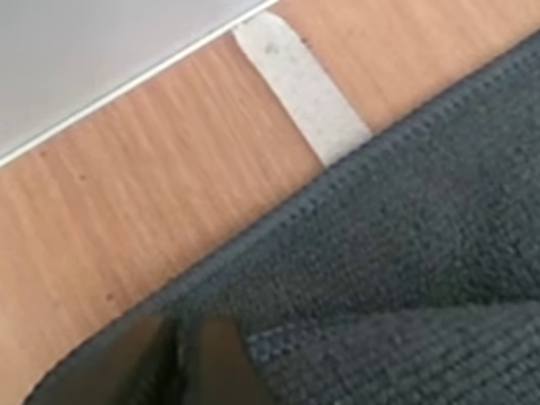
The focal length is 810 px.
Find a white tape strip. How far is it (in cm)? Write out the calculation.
Position in the image: (282, 58)
Opposite edges: (253, 17), (349, 151)
Span in pixels = sqrt((349 - 253)^2 + (151 - 17)^2) = 165 px
Physical span ≈ 3.2 cm
Depth = focal length * physical span / span in pixels = 810 * 3.2 / 165 = 15.7 cm
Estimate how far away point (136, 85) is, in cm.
15.3
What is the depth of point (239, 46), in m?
0.156
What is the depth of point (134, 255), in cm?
14.6
